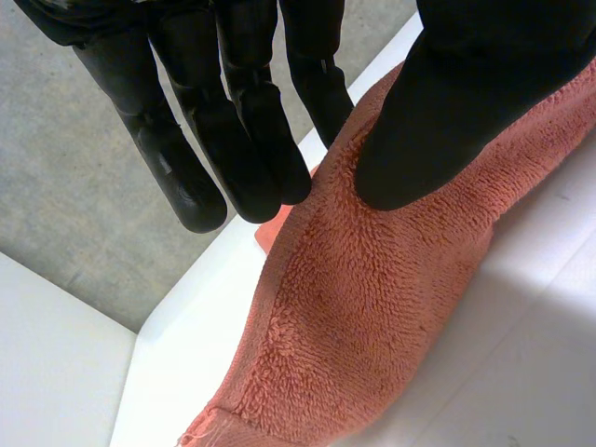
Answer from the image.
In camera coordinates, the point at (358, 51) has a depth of 65.2 cm.
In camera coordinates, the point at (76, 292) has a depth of 60.9 cm.
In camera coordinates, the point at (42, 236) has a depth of 57.6 cm.
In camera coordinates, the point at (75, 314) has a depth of 56.3 cm.
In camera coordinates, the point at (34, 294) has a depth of 53.3 cm.
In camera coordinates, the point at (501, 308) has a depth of 15.5 cm.
